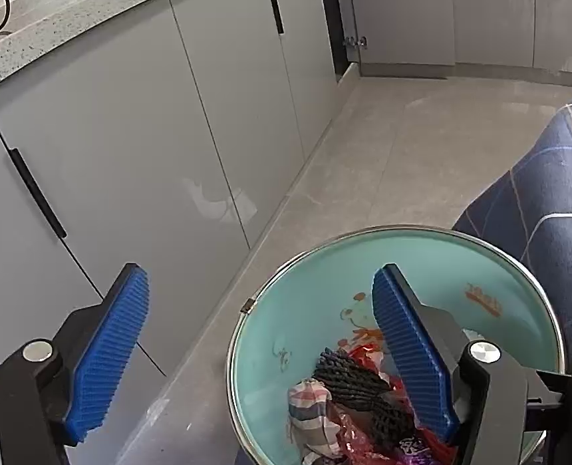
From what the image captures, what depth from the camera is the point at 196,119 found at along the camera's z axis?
2.494ft

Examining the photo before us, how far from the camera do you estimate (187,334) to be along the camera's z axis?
2.845 ft

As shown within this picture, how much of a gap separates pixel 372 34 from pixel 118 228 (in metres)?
1.539

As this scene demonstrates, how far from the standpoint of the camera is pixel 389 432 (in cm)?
31.0

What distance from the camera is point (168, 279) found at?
77.3 cm

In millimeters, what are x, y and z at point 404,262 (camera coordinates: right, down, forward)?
(98, 27, 332)

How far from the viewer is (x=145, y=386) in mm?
767

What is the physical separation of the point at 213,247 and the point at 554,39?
5.388 ft

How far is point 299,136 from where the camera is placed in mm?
1237

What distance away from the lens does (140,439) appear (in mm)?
770

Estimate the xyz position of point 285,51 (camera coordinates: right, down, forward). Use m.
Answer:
(0.003, -0.499, 1.061)

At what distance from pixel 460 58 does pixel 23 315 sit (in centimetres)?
184.9

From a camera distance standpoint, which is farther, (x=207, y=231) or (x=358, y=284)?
(x=207, y=231)

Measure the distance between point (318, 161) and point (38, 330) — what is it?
110.5 centimetres

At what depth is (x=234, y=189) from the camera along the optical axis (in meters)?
0.943

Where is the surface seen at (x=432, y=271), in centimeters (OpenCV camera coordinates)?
(12.1, 3.5, 32.6)

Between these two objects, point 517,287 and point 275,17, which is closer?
point 517,287

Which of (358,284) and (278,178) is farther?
(278,178)

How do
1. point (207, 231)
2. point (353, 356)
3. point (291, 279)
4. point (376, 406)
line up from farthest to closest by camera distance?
point (207, 231), point (353, 356), point (376, 406), point (291, 279)

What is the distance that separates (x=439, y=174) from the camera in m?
1.273

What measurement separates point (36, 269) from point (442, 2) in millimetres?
1735

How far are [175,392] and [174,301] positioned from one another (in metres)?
0.229

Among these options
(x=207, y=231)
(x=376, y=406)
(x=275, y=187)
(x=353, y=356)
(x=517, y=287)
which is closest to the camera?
(x=517, y=287)
